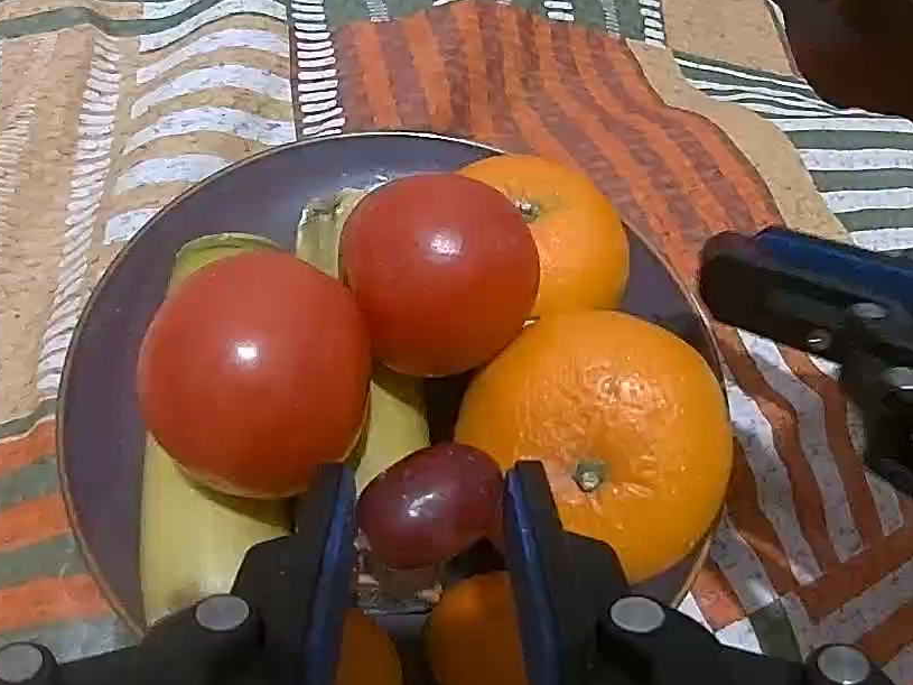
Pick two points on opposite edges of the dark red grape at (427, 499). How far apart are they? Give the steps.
True size ≈ 1.9 cm
Edges: (405, 459), (458, 555)
Apparent size = sqrt((458 - 405)^2 + (555 - 459)^2) = 110 px
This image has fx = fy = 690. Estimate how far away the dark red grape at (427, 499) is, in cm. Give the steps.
Depth = focal length * true size / apparent size = 690 * 1.9 / 110 = 11.9 cm
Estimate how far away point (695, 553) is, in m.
0.167
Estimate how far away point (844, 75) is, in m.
1.550
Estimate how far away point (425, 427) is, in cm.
17.0
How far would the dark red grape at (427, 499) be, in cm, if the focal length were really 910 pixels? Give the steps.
Depth = focal length * true size / apparent size = 910 * 1.9 / 110 = 15.7 cm
